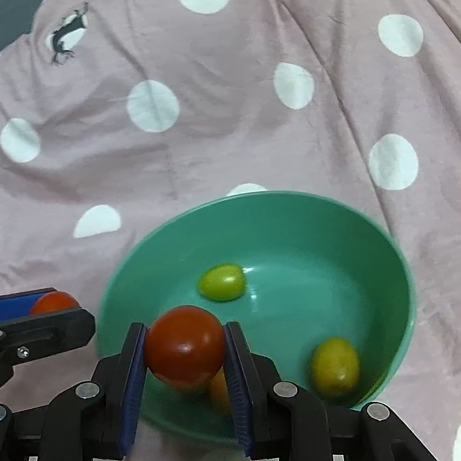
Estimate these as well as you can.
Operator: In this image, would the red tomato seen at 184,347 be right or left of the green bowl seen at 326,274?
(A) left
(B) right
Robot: (A) left
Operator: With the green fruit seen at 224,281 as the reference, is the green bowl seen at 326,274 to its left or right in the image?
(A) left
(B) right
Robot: (B) right
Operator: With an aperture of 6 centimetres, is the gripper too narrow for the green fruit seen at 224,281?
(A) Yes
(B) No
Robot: (B) No
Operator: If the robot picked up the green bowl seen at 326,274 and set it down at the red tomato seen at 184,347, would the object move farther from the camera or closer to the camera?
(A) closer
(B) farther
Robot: (A) closer
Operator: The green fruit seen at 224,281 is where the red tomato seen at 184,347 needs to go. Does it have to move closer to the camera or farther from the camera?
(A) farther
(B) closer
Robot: (A) farther
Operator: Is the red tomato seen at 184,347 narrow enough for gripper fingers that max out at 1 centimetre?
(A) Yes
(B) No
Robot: (B) No
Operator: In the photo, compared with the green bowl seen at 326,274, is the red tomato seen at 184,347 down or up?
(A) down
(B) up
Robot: (A) down
